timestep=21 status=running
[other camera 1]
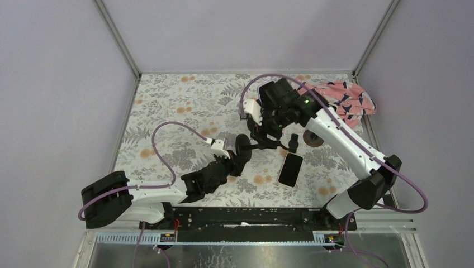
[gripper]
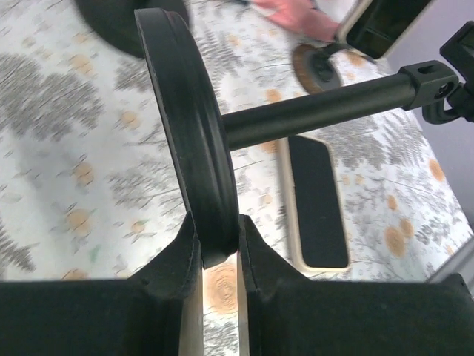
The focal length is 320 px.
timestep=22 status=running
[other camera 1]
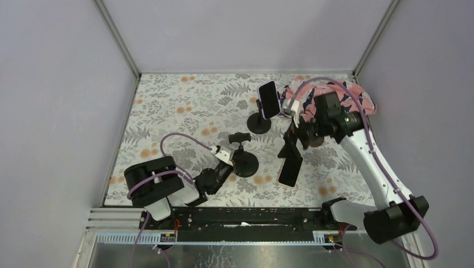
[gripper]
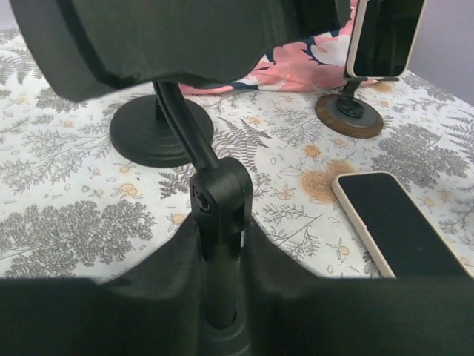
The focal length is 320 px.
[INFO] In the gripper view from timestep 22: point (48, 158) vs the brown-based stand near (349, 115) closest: point (48, 158)
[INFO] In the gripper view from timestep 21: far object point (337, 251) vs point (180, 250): point (337, 251)
